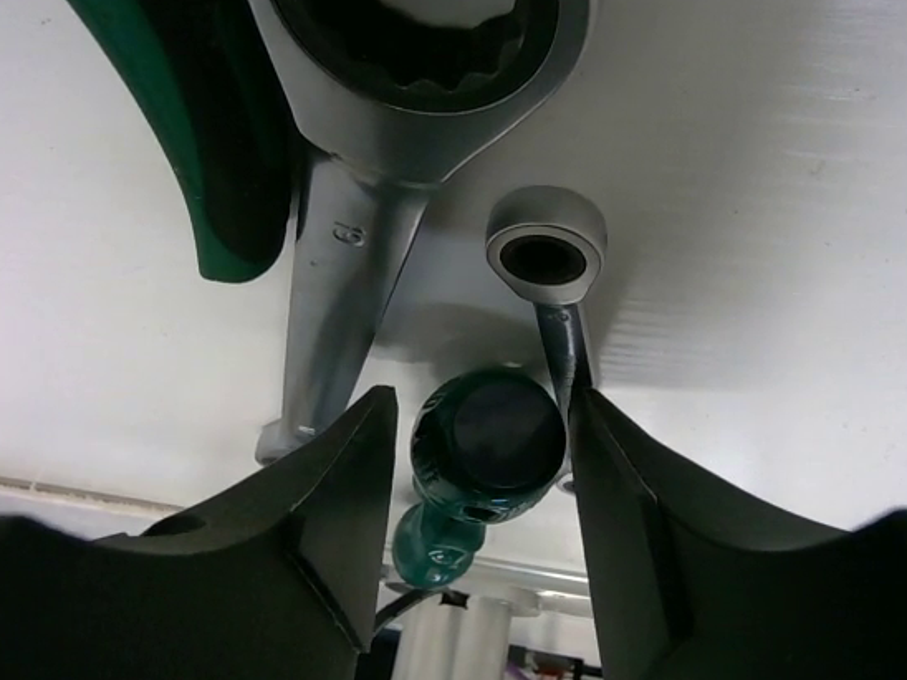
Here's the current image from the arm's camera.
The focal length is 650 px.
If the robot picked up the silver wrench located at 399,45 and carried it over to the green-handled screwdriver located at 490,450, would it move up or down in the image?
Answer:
Down
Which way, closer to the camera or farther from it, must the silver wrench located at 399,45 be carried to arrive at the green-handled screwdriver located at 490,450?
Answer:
Farther
